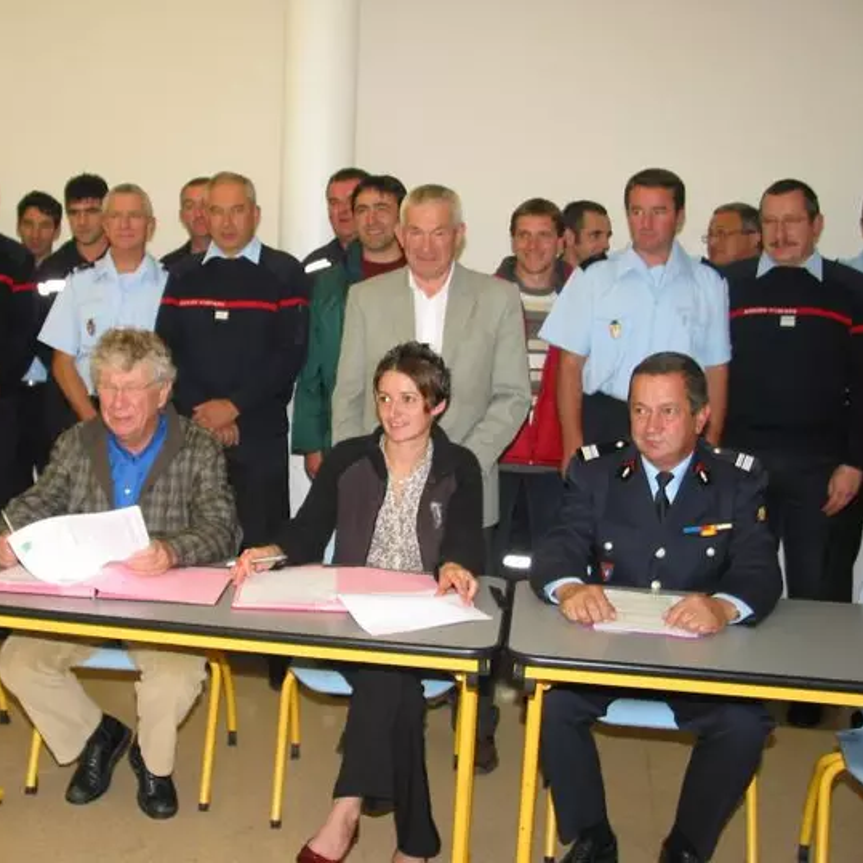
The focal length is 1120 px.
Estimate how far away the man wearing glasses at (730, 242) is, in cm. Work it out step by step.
Edges: (723, 204), (723, 274)
Actual span parallel to the image plane ≈ 29.0 cm
Span in the image = 274 − 204 = 70 px
Distance = focal length × actual span ÷ span in the image = 1120 × 29.0 ÷ 70 = 464.0 cm
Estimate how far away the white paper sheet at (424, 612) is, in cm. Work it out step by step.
Edges: (350, 615), (485, 613)
Actual span parallel to the image plane ≈ 30.3 cm
Span in the image = √((485 − 350)² + (615 − 613)²) = 135 px
Distance = focal length × actual span ÷ span in the image = 1120 × 30.3 ÷ 135 = 251.4 cm
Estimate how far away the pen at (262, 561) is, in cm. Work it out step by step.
Edges: (225, 564), (284, 561)
Actual span parallel to the image plane ≈ 15.0 cm
Span in the image = √((284 − 225)² + (564 − 561)²) = 59 px
Distance = focal length × actual span ÷ span in the image = 1120 × 15.0 ÷ 59 = 284.7 cm
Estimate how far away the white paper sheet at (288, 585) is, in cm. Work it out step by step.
Edges: (235, 590), (337, 590)
Actual span parallel to the image plane ≈ 24.3 cm
Span in the image = 337 − 235 = 102 px
Distance = focal length × actual span ÷ span in the image = 1120 × 24.3 ÷ 102 = 266.8 cm
